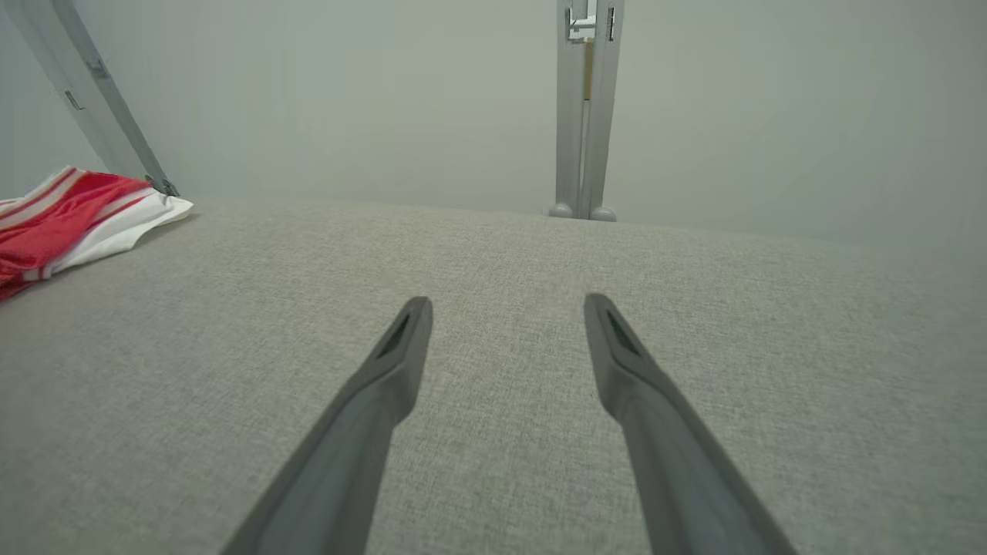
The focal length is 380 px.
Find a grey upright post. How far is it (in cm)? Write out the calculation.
Position in the image: (584, 108)
Edge pixels: (557, 108), (613, 110)
Size in pixels = sqrt((613 - 557)^2 + (110 - 108)^2) = 56 px
True size: about 7.6 cm
Depth = focal length * true size / size in pixels = 380 * 7.6 / 56 = 51.6 cm
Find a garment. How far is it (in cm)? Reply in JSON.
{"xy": [70, 216], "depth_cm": 30.8}
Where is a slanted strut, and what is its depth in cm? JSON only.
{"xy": [100, 100], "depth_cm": 75.2}
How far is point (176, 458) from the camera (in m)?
0.16
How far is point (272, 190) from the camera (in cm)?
81.1
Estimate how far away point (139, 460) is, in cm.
15.6
